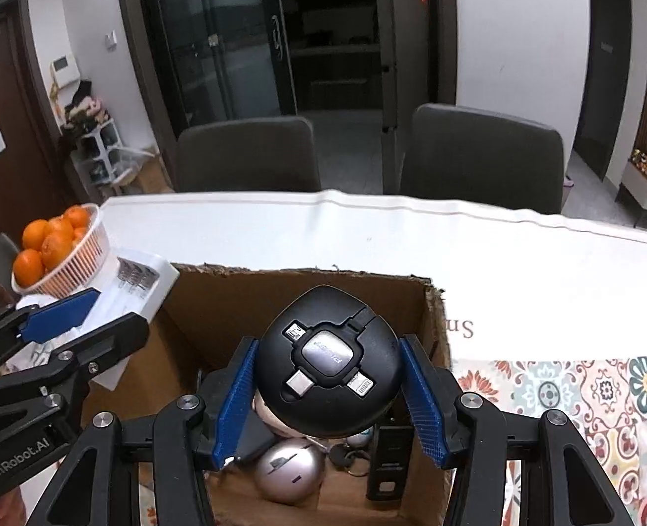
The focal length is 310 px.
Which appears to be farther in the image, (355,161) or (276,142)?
(355,161)

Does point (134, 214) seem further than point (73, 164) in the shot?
No

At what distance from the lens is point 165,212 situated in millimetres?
574

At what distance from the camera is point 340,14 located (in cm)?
238.7

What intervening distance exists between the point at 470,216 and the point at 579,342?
26.4 cm

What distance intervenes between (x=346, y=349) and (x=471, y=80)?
1263mm

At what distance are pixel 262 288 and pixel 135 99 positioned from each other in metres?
1.76

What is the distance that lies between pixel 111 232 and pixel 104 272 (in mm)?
140

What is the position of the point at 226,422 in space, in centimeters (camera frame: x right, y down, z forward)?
(-2.7, 4.4, 7.4)

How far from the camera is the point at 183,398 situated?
0.08 metres

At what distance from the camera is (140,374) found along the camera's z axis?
21.5 cm

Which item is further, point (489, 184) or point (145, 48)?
point (145, 48)

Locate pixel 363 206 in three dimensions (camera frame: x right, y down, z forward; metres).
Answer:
(0.066, -0.094, 0.498)

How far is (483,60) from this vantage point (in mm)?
870

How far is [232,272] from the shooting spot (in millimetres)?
200

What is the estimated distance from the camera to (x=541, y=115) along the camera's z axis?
36.87 inches

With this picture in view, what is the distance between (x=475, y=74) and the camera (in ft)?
3.02
